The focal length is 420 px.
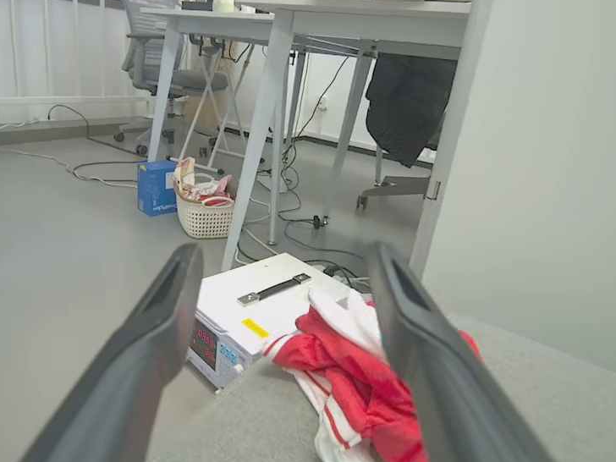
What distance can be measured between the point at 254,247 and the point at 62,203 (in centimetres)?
85.1

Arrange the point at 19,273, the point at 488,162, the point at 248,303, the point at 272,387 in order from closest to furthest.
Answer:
the point at 272,387, the point at 488,162, the point at 248,303, the point at 19,273

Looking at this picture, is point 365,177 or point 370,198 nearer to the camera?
point 370,198

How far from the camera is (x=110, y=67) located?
263.8 centimetres

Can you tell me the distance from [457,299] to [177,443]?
598 mm

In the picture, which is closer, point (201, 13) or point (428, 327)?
point (428, 327)

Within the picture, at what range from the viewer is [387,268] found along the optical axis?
95 millimetres

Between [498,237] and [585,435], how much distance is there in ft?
1.316

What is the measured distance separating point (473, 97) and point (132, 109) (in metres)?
2.751

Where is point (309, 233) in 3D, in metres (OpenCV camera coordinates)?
(0.003, 0.007, 1.642)

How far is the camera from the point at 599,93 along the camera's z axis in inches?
23.12

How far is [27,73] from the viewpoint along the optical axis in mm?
2216

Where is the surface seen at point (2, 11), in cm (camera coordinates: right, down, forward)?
(-162.4, -117.6, 199.7)

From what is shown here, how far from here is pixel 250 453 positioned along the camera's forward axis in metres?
0.307

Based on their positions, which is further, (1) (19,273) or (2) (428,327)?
(1) (19,273)

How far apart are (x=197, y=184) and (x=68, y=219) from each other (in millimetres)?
505

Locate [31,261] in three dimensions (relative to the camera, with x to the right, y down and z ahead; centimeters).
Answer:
(-83.0, 9.3, 116.0)

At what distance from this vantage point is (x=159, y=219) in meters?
1.570

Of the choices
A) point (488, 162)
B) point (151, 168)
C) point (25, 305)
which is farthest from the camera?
point (151, 168)

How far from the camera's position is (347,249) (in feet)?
5.072

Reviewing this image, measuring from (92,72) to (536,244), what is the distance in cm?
277.9

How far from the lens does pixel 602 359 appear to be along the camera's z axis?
2.209 feet

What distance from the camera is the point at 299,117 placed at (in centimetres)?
305.2
